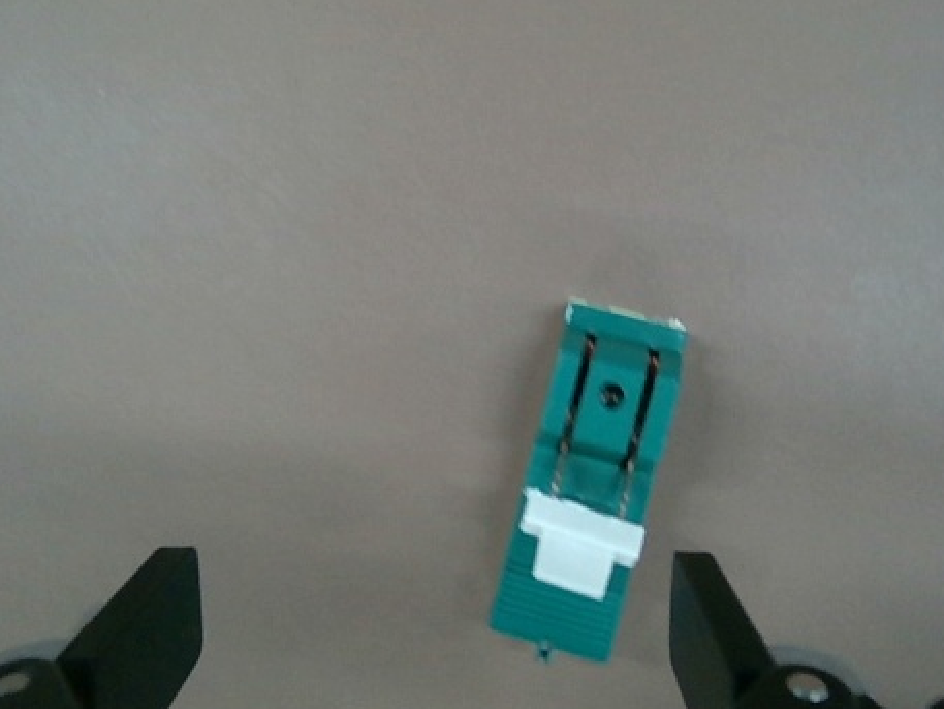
(1) How far away is the switch from the hand's fingertips? A rough figure will do. Reply in plain English.
Solution: 107 mm.
